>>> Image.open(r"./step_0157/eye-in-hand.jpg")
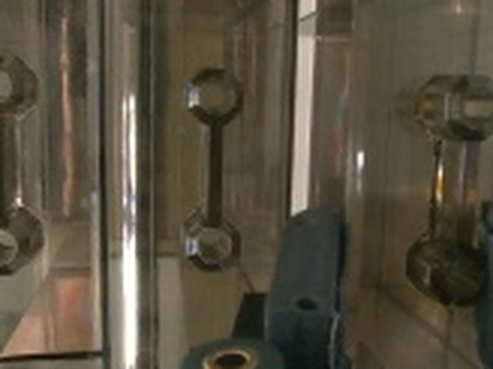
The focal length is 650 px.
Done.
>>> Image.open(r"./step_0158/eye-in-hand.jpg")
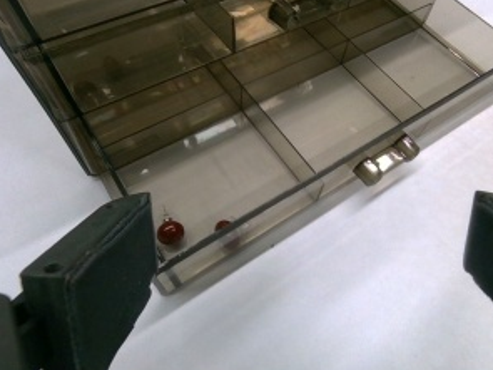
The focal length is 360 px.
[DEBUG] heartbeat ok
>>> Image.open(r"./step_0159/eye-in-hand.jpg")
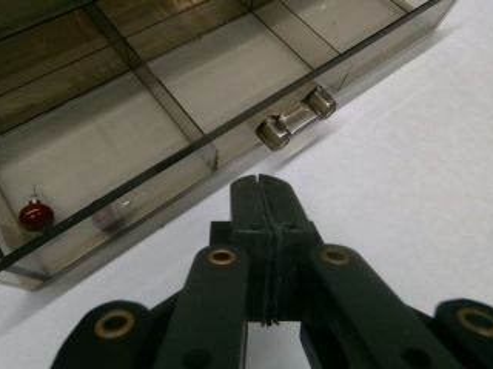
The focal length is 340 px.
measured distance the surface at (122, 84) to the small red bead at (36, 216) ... 3 inches
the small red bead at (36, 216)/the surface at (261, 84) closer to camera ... the small red bead at (36, 216)
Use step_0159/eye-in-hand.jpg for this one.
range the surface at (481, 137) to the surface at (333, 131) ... 3 inches
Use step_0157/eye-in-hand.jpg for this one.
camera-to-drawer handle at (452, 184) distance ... 4 inches
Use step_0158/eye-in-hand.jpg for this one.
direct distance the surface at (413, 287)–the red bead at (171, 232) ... 4 inches
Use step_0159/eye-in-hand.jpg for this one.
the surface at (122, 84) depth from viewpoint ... 6 inches
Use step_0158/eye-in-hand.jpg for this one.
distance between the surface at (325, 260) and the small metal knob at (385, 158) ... 2 inches
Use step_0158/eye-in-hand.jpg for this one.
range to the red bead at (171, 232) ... 6 inches
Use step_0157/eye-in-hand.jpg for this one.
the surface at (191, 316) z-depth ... 4 inches
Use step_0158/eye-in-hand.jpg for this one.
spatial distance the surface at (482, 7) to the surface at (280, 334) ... 11 inches
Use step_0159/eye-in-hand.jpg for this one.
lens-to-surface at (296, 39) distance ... 7 inches
